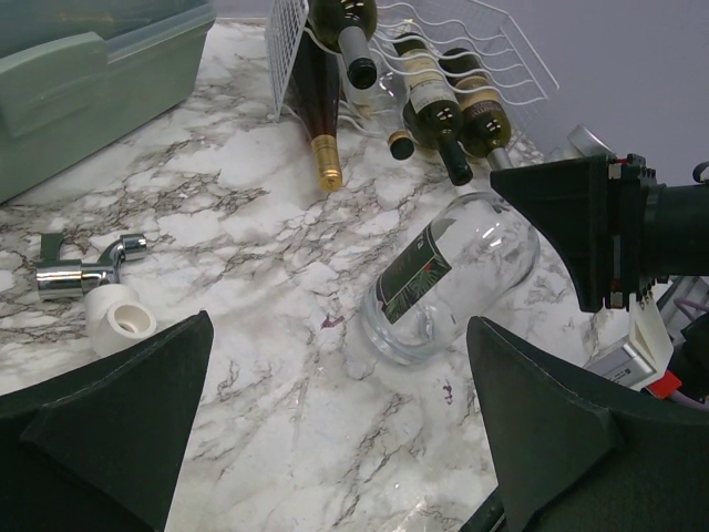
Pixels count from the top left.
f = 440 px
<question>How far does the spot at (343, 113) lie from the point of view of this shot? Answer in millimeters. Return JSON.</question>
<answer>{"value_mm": 616}</answer>
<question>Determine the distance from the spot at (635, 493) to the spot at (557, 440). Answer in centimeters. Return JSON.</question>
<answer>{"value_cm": 2.2}</answer>
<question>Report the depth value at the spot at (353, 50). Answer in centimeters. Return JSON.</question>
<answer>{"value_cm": 42.5}</answer>
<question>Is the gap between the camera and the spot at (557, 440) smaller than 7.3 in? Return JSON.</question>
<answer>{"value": true}</answer>
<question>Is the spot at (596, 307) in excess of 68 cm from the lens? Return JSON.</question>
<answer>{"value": false}</answer>
